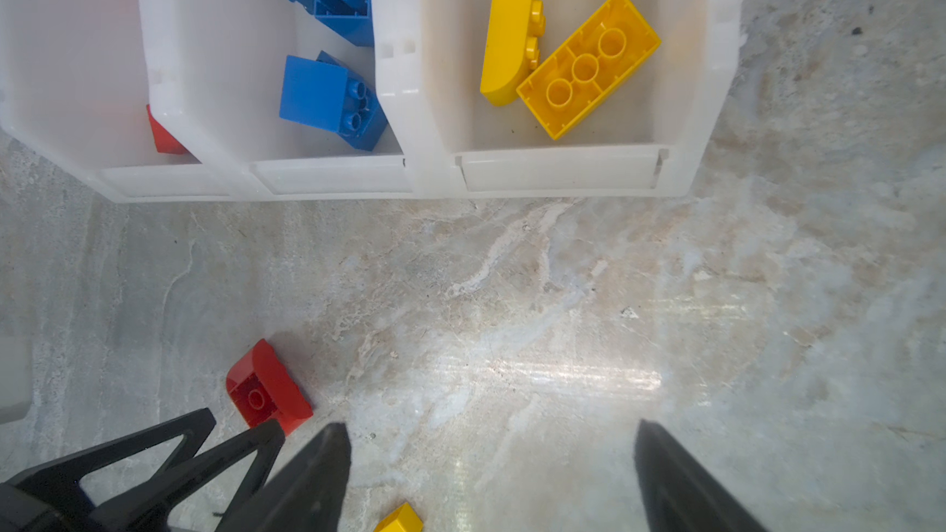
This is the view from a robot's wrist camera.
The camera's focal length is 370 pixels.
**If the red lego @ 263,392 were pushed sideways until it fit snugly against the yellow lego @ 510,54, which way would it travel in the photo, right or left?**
Right.

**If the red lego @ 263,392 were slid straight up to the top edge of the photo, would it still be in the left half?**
Yes.

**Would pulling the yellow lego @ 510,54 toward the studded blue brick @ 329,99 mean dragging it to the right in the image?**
No.

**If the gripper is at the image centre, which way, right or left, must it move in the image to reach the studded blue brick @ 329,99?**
Left.

